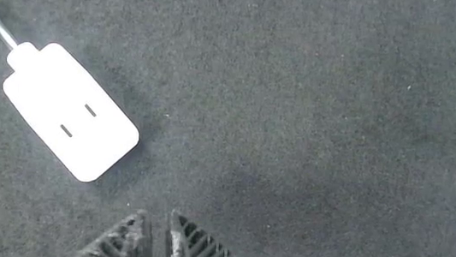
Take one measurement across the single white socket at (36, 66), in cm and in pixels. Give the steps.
True span ≈ 2.9 cm
Opposite edges: (5, 94), (60, 45)
Span in the image = √((60 - 5)² + (94 - 45)²) = 74 px
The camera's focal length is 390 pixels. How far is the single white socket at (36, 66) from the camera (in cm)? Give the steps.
Depth = focal length × true span / span in the image = 390 × 2.9 / 74 = 15.3 cm
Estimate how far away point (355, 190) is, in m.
0.184
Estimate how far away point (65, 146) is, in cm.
15.1
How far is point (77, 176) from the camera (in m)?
0.154
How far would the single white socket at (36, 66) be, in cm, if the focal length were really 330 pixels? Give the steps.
Depth = focal length × true span / span in the image = 330 × 2.9 / 74 = 12.9 cm
